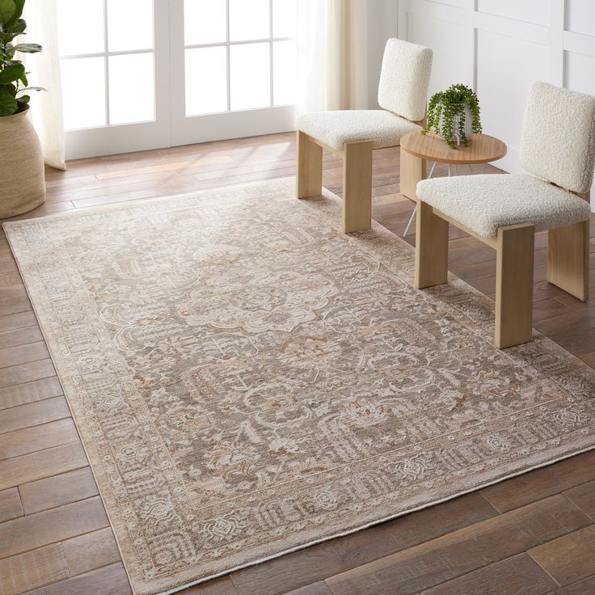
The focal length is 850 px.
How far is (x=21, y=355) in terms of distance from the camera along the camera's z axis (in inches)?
121

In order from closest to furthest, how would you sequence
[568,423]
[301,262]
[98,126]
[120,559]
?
[120,559] → [568,423] → [301,262] → [98,126]

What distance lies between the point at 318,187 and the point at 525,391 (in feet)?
6.64

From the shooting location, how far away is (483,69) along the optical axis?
4.82 m

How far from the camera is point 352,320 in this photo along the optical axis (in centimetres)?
329

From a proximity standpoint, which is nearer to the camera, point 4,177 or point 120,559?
point 120,559

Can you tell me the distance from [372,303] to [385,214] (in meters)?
1.01

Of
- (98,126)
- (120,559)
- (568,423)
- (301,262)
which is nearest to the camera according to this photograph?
(120,559)

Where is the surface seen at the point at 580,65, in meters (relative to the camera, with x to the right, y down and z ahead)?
(1.36, -1.11, 4.09)

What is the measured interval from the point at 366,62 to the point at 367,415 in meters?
3.51

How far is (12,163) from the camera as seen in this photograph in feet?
13.7

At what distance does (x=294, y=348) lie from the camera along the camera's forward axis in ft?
10.2

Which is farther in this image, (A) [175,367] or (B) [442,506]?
(A) [175,367]

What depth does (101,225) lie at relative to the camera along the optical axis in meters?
4.20

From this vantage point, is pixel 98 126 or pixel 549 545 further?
pixel 98 126

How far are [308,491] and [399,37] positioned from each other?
399cm

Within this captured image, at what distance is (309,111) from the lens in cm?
557

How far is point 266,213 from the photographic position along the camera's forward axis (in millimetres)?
4316

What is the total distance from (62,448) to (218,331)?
0.83 meters

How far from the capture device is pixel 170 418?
2.71 meters

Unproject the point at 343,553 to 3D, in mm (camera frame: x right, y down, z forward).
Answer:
(118, 649, 2164)

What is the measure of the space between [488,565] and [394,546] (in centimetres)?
24

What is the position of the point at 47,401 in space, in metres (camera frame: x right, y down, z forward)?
(-0.82, 0.34, 2.80)
